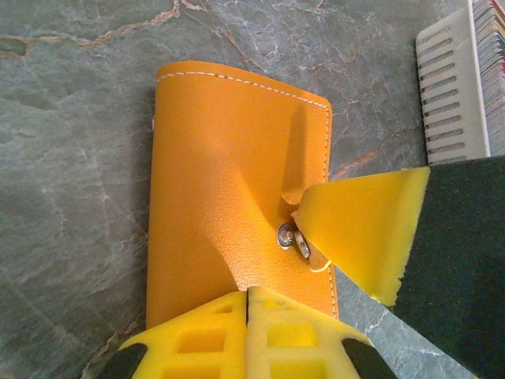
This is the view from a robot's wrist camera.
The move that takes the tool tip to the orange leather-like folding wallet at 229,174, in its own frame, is 0.01 m to the left, 0.04 m up and 0.01 m forward.
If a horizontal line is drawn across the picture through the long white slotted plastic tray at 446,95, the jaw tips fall below it.
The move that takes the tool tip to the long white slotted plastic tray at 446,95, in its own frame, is 0.14 m to the right, 0.04 m up and 0.16 m forward.
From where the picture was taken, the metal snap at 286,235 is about 0.10 m away.
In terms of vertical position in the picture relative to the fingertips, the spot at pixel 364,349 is further down.
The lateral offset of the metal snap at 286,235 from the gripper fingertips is 0.01 m to the right.
